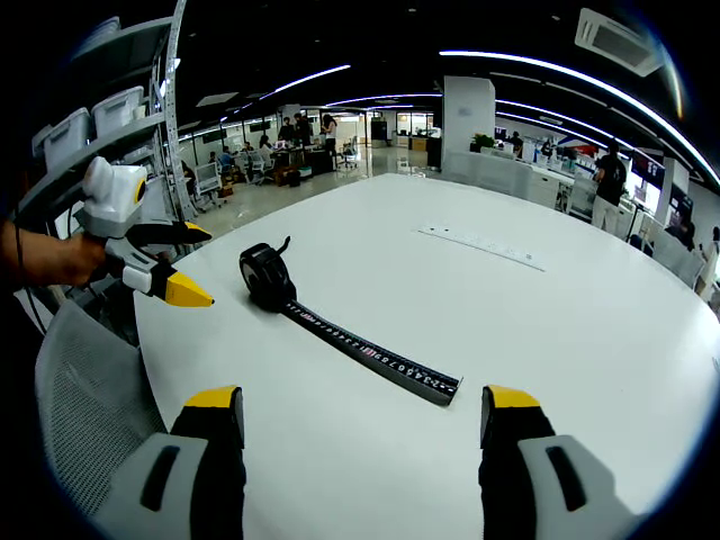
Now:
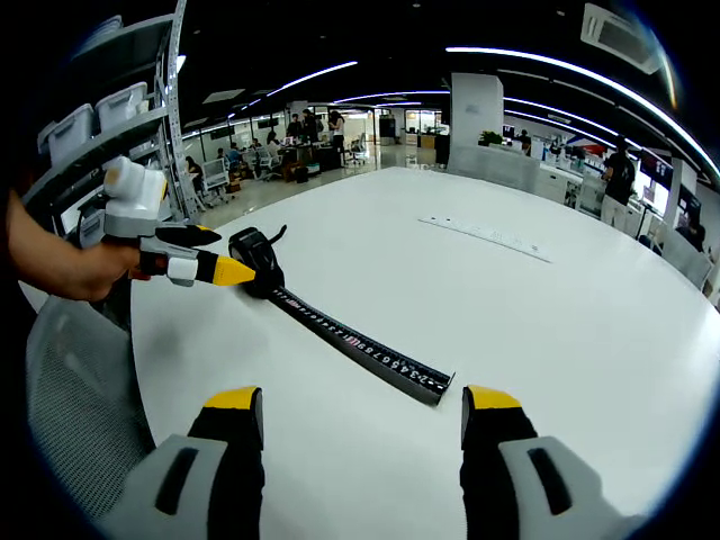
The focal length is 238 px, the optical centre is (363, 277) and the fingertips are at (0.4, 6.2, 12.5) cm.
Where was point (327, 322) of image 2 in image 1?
[343, 335]
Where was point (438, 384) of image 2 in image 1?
[448, 387]
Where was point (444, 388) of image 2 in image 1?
[454, 391]
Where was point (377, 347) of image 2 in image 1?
[392, 356]
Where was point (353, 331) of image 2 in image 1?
[369, 343]
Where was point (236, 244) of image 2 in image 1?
[249, 260]
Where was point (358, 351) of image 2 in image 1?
[374, 361]
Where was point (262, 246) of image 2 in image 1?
[276, 262]
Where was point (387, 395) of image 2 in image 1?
[401, 399]
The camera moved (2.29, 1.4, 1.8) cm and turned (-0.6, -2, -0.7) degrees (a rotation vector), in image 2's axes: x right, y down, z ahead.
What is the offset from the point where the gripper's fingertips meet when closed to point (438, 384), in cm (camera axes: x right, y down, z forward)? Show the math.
Match in image 1: (448, 387)
Lens distortion: too large to triangulate
Depth by eye ≈ 17.9 cm
Right of the camera ≈ 6.2 cm
Down from the camera ≈ 8.9 cm
Offset = (right, down, depth) − fingertips = (6.2, 8.9, 17.9) − (0.4, 6.2, 12.5) = (5.8, 2.7, 5.4) cm
Would the fingertips close on that exact spot? no
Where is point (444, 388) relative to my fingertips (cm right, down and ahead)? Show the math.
Match in image 1: (454, 391)
Lens distortion: too large to triangulate
Depth by eye ≈ 17.6 cm
Right of the camera ≈ 6.8 cm
Down from the camera ≈ 9.3 cm
Offset = (right, down, depth) − fingertips = (6.8, 9.3, 17.6) − (0.4, 6.2, 12.5) = (6.4, 3.1, 5.1) cm
Would the fingertips close on that exact spot? no
